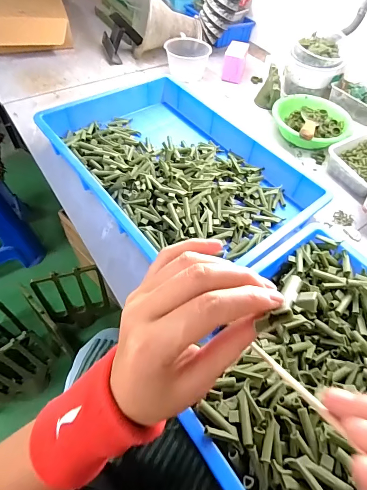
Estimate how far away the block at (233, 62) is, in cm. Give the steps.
Edge pixels: (238, 41), (230, 83)
Actual span ≈ 14.0 cm
Span in the image = √((238 - 230)² + (83 - 41)²) = 43 px
Focal length ≈ 320 px
Distance = focal length × actual span / span in the image = 320 × 14.0 / 43 = 104.2 cm
